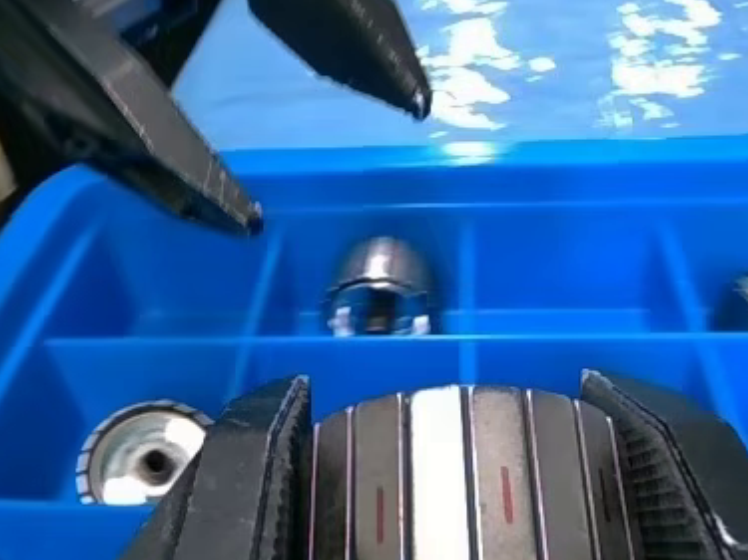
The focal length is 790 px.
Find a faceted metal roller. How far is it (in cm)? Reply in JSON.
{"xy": [471, 535], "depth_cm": 7.0}
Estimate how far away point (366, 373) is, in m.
0.19
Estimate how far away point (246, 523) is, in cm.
6.8
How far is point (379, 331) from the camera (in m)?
0.21
